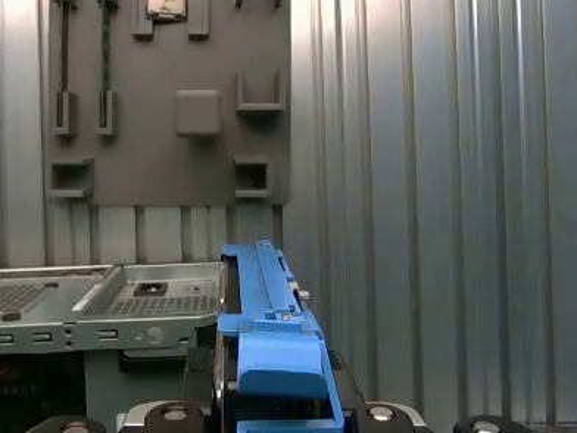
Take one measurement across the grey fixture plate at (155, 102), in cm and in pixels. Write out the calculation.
Actual size ≈ 20.1 cm
Edge pixels: (50, 78), (289, 78)
Size in pixels = 289 - 50 = 239 px
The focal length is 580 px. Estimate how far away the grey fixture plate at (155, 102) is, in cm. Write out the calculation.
Distance from the camera = focal length * actual size / size in pixels = 580 * 20.1 / 239 = 48.8 cm
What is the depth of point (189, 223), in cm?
50.7
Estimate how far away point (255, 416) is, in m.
0.12
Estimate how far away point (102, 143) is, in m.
0.50
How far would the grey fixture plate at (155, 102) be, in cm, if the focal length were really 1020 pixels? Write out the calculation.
Distance from the camera = focal length * actual size / size in pixels = 1020 * 20.1 / 239 = 85.8 cm
